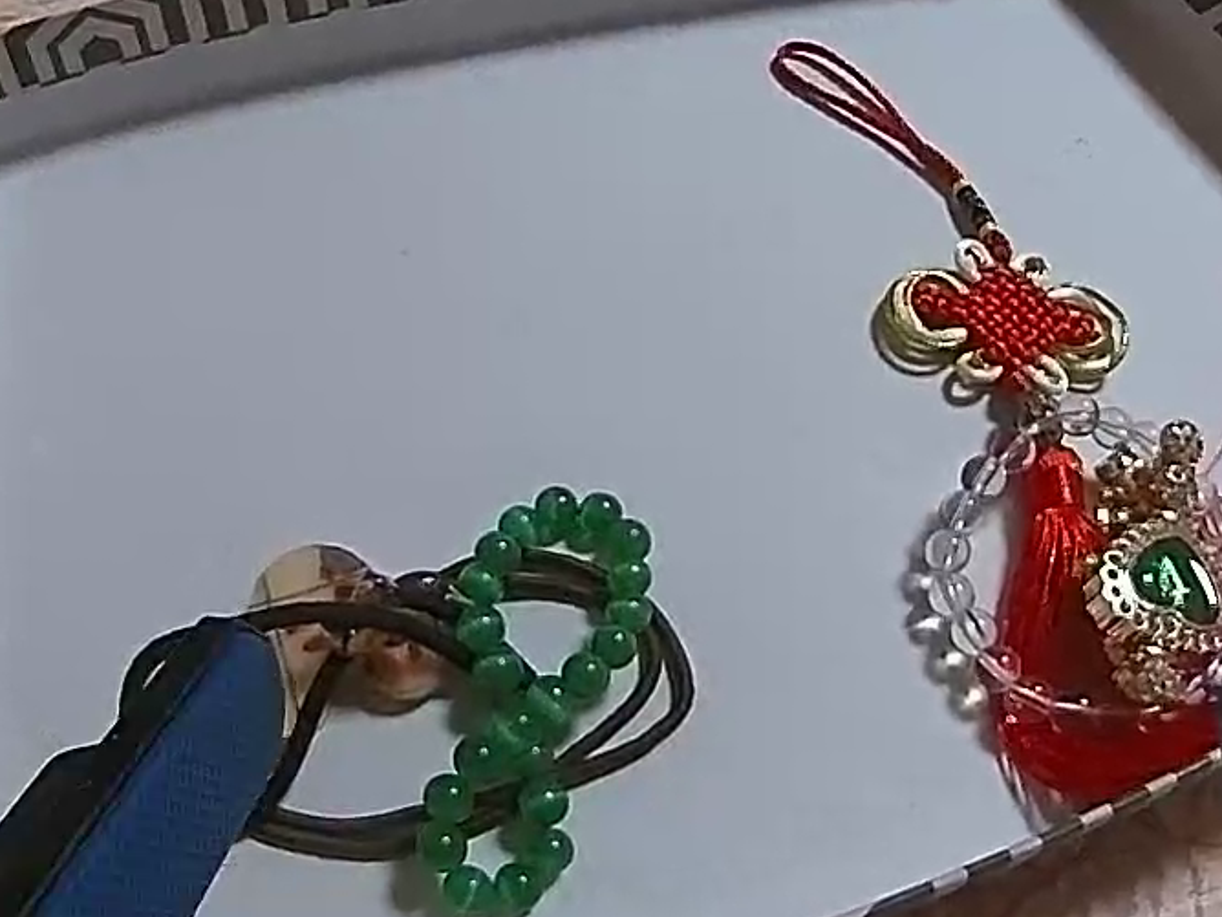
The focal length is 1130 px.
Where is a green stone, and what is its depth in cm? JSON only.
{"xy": [1166, 577], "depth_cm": 17.7}
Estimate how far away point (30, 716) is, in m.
0.159
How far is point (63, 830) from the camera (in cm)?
7.1
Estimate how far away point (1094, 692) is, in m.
0.175
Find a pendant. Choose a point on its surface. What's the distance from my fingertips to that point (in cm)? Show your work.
Where the fingertips would meet: pixel (745, 631), depth: about 13.1 cm
Pendant: pixel (983, 321), depth: about 22.5 cm
Forward = object depth - fingertip depth = 22.5 - 13.1 = 9.4 cm
Right of the fingertips: about 4.8 cm
Down from the fingertips: about -3.8 cm
Straight-line distance = sqrt(forward^2 + right^2 + down^2) = sqrt(9.4^2 + 4.8^2 + (-3.8)^2) = 11.2 cm
